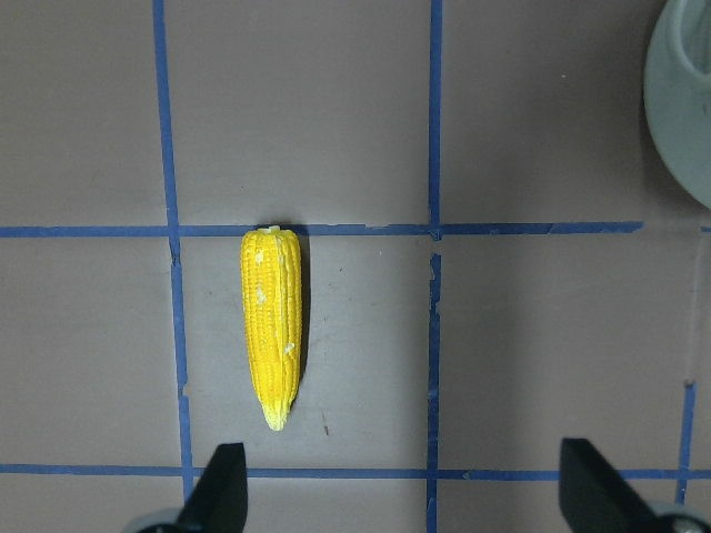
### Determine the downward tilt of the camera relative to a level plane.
81°.

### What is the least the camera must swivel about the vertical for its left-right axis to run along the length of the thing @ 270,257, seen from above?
89°.

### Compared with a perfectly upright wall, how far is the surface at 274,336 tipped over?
80°.

